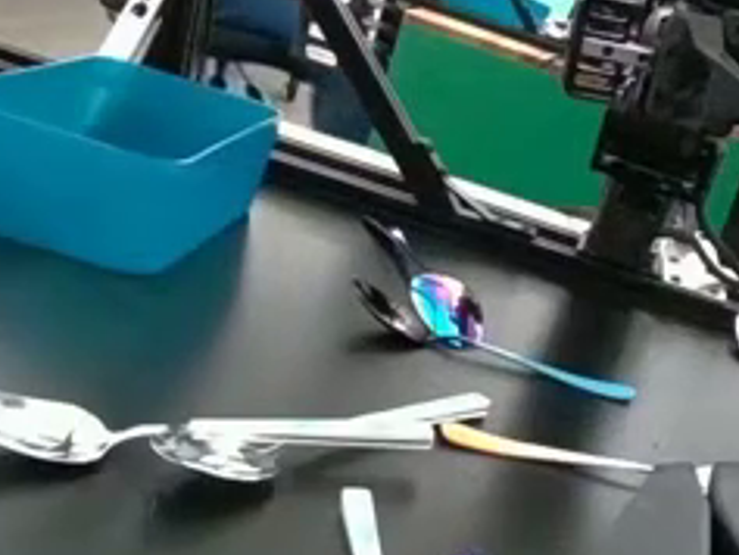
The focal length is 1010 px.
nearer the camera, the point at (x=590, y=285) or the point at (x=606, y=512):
The point at (x=606, y=512)
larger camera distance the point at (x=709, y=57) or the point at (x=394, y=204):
The point at (x=394, y=204)
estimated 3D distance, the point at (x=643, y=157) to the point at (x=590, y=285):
9.9 cm
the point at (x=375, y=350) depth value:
53.1 cm
